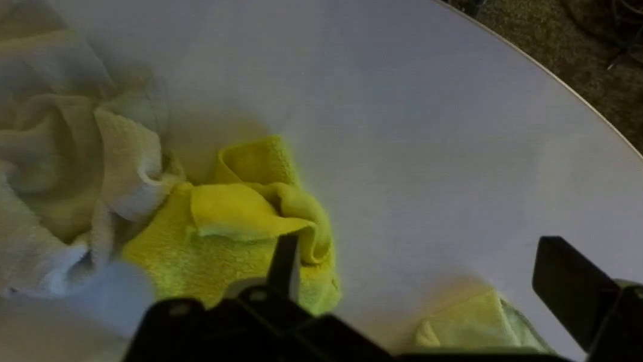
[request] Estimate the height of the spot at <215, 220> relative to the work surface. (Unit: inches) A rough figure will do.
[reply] Its height is 3 in.
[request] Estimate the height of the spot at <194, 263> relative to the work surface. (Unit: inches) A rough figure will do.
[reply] Its height is 3 in.
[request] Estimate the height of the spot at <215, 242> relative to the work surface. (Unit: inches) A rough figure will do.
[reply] It's 3 in up.
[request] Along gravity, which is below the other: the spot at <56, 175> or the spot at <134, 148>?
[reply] The spot at <56, 175> is lower.
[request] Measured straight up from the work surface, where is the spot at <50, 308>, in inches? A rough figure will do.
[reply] It's 0 in up.
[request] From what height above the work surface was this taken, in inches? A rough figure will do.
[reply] It's 13 in up.
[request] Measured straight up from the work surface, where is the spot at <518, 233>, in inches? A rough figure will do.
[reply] It's 0 in up.
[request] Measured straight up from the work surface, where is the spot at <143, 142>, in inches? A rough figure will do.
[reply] It's 2 in up.
